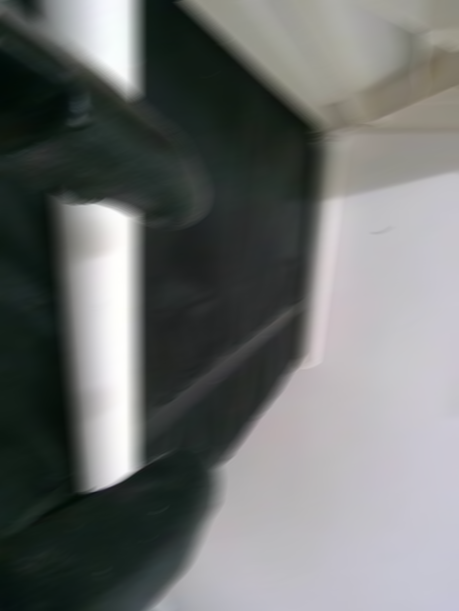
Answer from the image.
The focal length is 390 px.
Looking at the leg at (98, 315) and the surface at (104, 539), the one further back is the leg at (98, 315).
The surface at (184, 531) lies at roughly 3 inches from the camera.
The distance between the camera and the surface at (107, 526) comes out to 3 inches.
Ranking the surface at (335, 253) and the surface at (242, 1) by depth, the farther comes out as the surface at (335, 253).
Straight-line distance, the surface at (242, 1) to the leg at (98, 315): 9 inches.
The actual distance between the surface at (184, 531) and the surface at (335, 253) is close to 24 inches.
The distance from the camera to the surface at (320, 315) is 26 inches.
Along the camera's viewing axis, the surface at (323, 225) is 24 inches out.
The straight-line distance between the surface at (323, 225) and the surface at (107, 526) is 23 inches.
